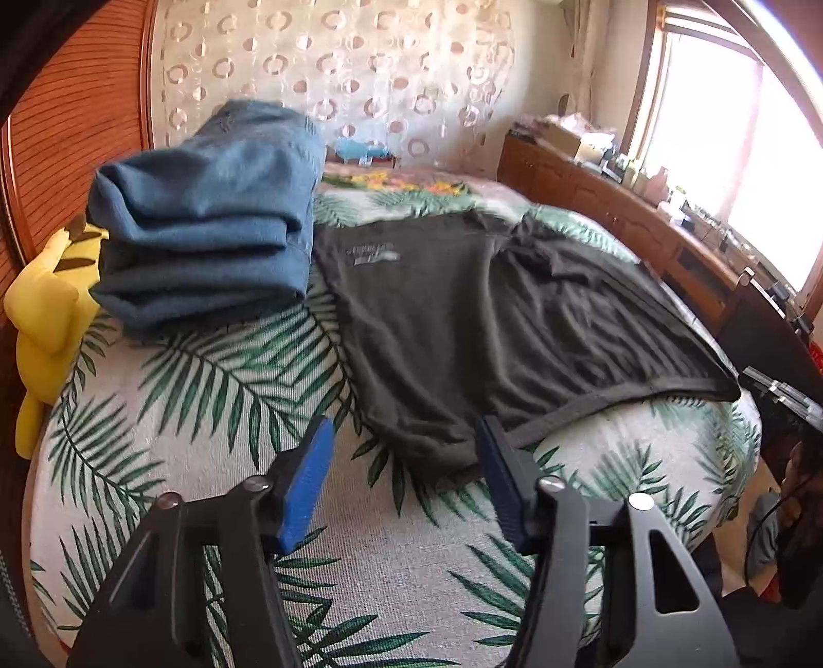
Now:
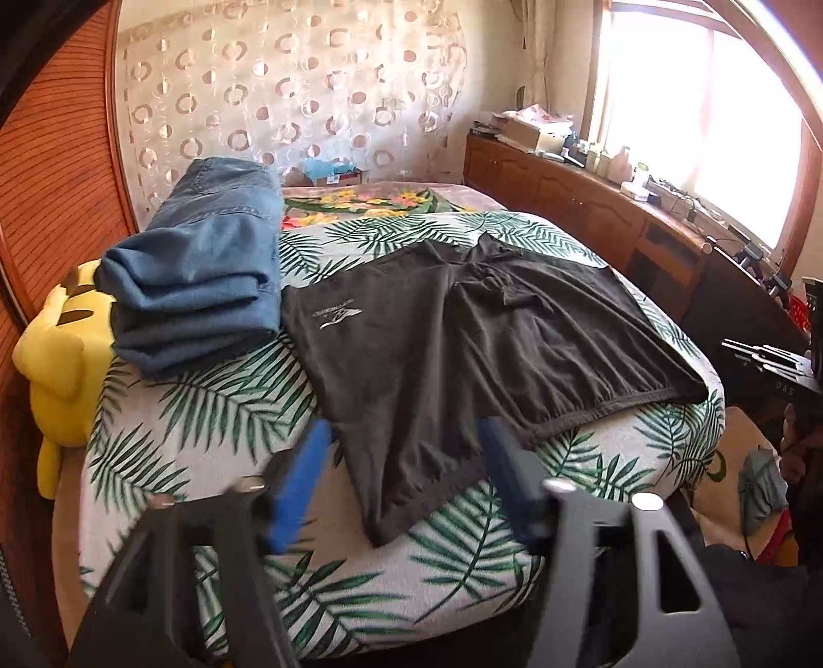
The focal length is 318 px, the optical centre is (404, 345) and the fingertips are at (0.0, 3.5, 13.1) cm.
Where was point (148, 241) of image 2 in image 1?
[156, 161]
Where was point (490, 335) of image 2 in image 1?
[539, 300]
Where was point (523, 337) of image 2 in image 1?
[574, 307]
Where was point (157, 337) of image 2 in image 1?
[149, 282]
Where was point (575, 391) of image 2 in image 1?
[625, 365]
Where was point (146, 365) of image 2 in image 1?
[131, 317]
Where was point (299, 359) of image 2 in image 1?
[328, 332]
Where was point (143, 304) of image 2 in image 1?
[135, 235]
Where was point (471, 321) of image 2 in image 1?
[519, 285]
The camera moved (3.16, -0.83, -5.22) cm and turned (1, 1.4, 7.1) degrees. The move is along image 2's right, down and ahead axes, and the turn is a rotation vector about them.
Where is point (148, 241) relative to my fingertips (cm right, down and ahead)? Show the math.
Same point in image 1: (156, 161)
Lens distortion: too large to triangulate
Estimated depth ≈ 16.6 cm
Right of the camera ≈ -18.5 cm
Down from the camera ≈ -7.6 cm
Offset = (right, down, depth) − fingertips = (-18.5, -7.6, 16.6) − (0.0, 3.5, 13.1) = (-18.5, -11.1, 3.5) cm
Between the fingers? no
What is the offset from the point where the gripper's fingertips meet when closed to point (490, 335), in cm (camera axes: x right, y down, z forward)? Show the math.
Same point in image 1: (539, 300)
Lens distortion: too large to triangulate
Estimated depth ≈ 26.1 cm
Right of the camera ≈ 7.3 cm
Down from the camera ≈ -0.8 cm
Offset = (right, down, depth) − fingertips = (7.3, -0.8, 26.1) − (0.0, 3.5, 13.1) = (7.3, -4.3, 13.0) cm
Between the fingers? no
